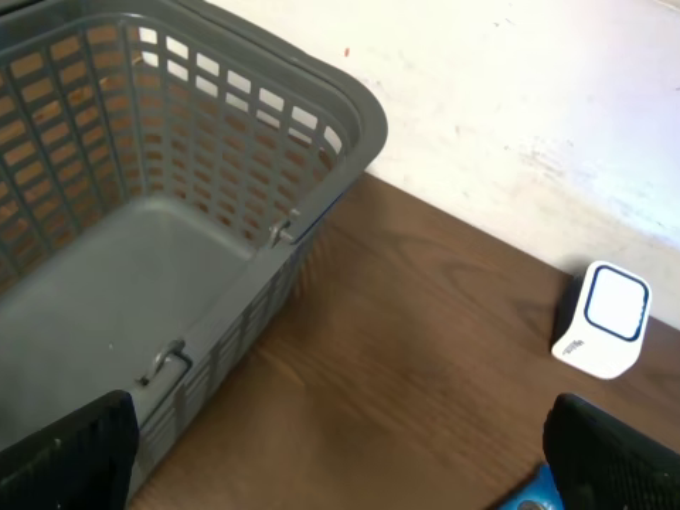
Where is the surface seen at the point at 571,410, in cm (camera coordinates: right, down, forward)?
(4.4, 2.9, 8.7)

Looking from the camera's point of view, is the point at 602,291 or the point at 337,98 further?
the point at 602,291

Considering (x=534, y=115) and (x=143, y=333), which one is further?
(x=534, y=115)

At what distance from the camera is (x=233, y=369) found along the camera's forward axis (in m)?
0.50

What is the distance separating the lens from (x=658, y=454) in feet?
0.22

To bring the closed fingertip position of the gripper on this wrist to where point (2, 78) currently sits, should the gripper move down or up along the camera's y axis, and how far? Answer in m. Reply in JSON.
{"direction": "up", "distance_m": 0.172}

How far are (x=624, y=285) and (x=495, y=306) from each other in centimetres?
15.8

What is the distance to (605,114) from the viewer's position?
51.9 centimetres

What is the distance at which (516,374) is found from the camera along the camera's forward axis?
569 mm

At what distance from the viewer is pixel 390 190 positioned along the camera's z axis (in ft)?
2.34

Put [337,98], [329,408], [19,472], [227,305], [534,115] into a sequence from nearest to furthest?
[19,472] → [227,305] → [337,98] → [329,408] → [534,115]

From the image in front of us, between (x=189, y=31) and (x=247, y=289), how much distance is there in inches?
11.06

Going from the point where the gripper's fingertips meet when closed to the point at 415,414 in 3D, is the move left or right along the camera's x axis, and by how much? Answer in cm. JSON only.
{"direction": "right", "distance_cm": 8.6}

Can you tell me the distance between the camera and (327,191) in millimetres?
295

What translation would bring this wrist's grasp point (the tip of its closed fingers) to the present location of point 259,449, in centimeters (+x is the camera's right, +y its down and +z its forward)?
(-7.9, 16.1, 36.2)

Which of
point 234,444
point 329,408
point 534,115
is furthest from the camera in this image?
point 534,115

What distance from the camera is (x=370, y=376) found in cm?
52.8

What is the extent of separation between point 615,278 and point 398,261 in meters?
0.28

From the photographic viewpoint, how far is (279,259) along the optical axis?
26.8 centimetres

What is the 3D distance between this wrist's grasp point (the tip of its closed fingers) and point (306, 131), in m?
0.34

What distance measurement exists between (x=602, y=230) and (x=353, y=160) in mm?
457

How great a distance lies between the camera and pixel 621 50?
18.54 inches

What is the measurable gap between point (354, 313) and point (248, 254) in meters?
0.15

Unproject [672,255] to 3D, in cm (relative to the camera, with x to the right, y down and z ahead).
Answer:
(43.4, 0.1, 59.8)

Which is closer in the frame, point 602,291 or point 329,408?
point 329,408

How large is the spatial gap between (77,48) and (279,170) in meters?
0.21

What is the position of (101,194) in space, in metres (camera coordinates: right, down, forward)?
(-0.268, -0.068, 0.513)
